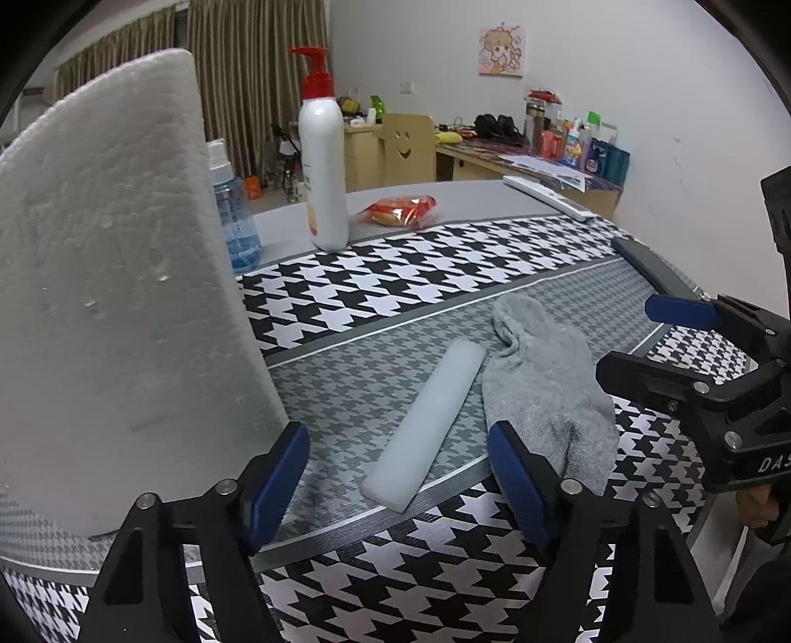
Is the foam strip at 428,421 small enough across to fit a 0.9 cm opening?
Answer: no
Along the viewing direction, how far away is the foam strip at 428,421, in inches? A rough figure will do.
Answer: Depth: 5 in.
